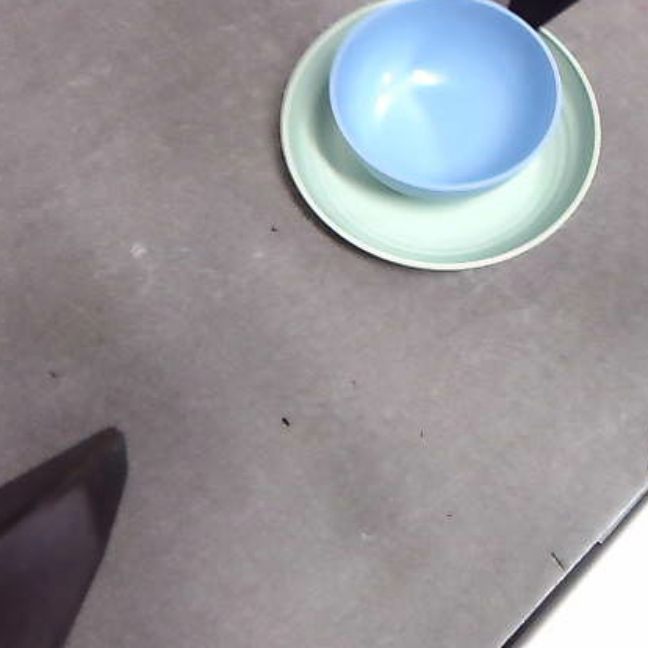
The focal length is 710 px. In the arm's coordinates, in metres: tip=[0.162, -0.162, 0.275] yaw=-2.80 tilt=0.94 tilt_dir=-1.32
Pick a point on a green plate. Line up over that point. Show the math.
Green plate: at (476, 232)
Spot straight below the gripper: (335, 630)
Error right in the picture: about 0.081 m
Error up in the picture: about 0.224 m
Picture right, in the arm's axes = (cos(yaw), sin(yaw)) = (cos(-2.80), sin(-2.80)) = (-0.942, -0.335)
Picture up, in the arm's axes = (-sin(yaw), cos(yaw)) = (0.335, -0.942)
Move = error right * picture right + error up * picture up = 0.081 * (-0.942, -0.335) + 0.224 * (0.335, -0.942) = (-0.001, -0.238) m
Target = tip + move = (0.162, -0.162) + (-0.001, -0.238) = (0.161, -0.400) m
Length of the move = sqrt((-0.001)^2 + (-0.238)^2) = 0.238 m
Lined up to begin with (within 0.02 m)? 0.238 >= 0.02, so no
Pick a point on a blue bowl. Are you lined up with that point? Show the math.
Blue bowl: at (445, 88)
Spot straight below the gripper: (335, 630)
Error right in the picture: about 0.061 m
Error up in the picture: about 0.323 m
Picture right, in the arm's axes = (cos(yaw), sin(yaw)) = (cos(-2.80), sin(-2.80)) = (-0.942, -0.335)
Picture up, in the arm's axes = (-sin(yaw), cos(yaw)) = (0.335, -0.942)
Move = error right * picture right + error up * picture up = 0.061 * (-0.942, -0.335) + 0.323 * (0.335, -0.942) = (0.051, -0.325) m
Target = tip + move = (0.162, -0.162) + (0.051, -0.325) = (0.213, -0.487) m
Length of the move = sqrt(0.051^2 + (-0.325)^2) = 0.329 m
Lined up (within 0.02 m)? 0.329 >= 0.02, so no
